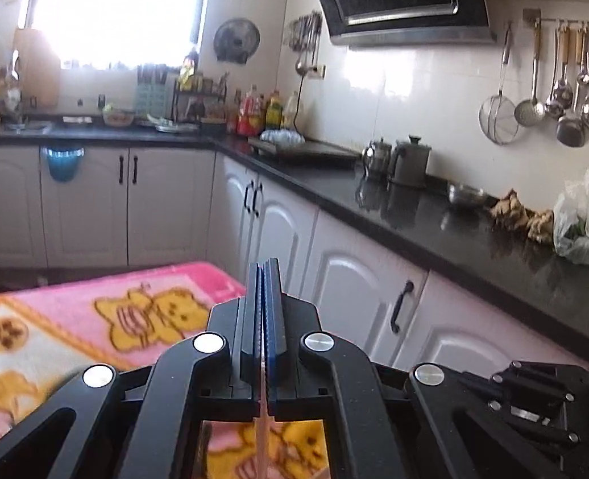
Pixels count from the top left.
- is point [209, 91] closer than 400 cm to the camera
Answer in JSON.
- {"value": true}
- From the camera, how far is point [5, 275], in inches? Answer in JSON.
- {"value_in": 49}
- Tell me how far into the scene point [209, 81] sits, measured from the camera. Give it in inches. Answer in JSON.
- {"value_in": 74}
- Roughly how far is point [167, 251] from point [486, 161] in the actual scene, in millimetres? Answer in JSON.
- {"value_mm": 1475}
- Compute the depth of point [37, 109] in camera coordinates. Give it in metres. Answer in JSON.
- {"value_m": 1.45}
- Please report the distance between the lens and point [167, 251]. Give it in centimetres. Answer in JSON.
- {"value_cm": 168}
